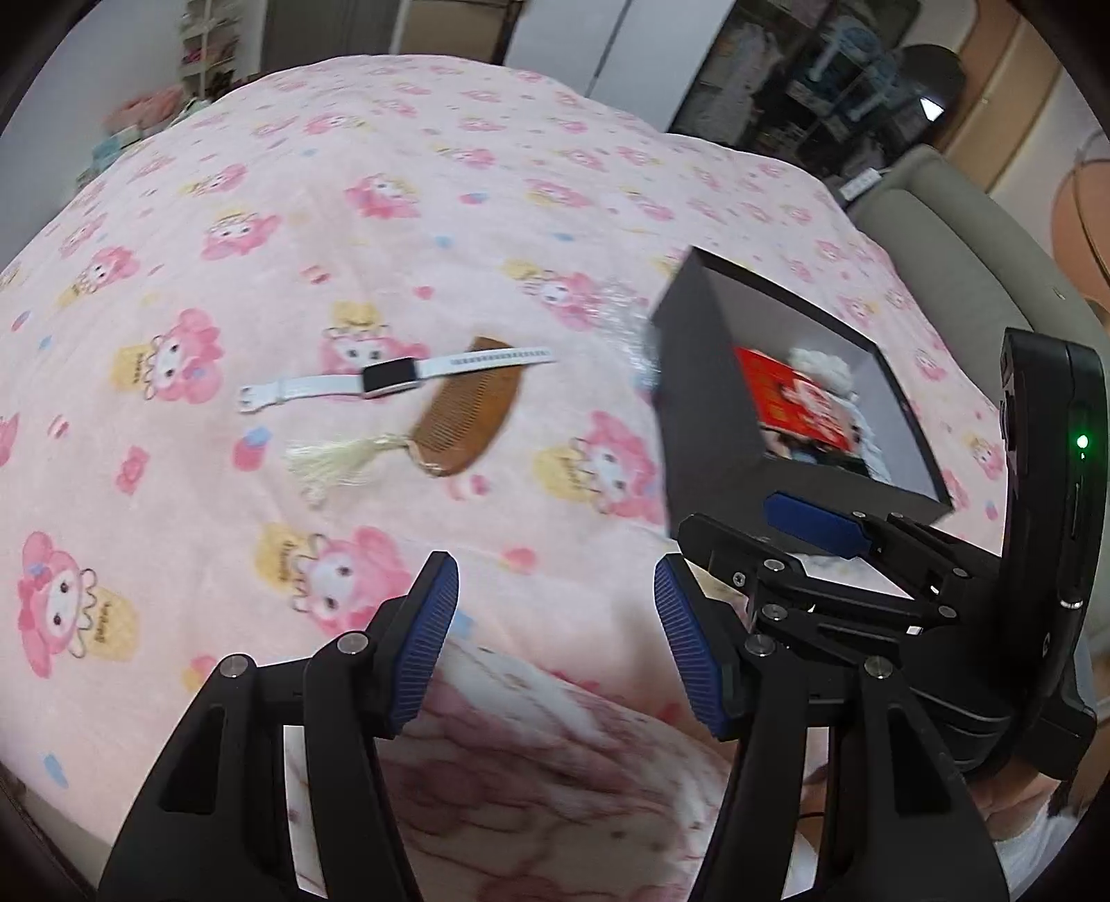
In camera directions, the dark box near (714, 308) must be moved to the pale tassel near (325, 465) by 10.3 inches left, 4.6 inches down and 2.4 inches back.
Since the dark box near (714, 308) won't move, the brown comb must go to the right in the image to meet it.
